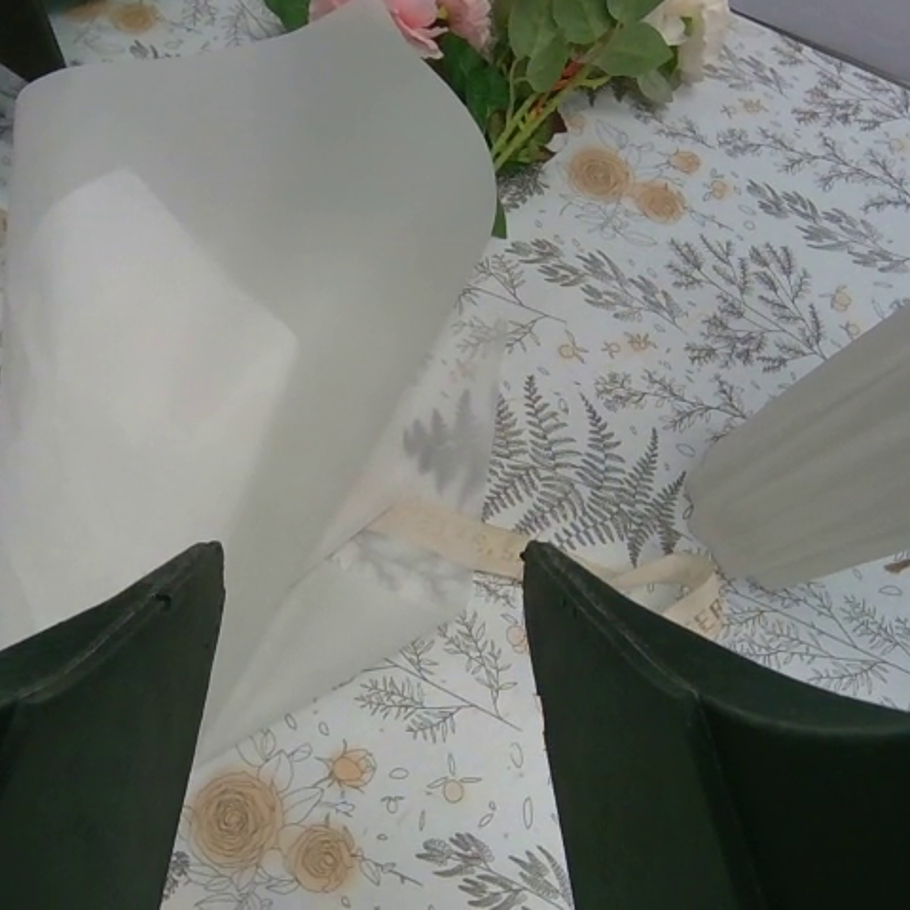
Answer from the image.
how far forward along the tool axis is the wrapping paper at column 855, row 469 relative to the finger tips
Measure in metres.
0.087
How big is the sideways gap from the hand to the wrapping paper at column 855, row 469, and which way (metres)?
0.171 right
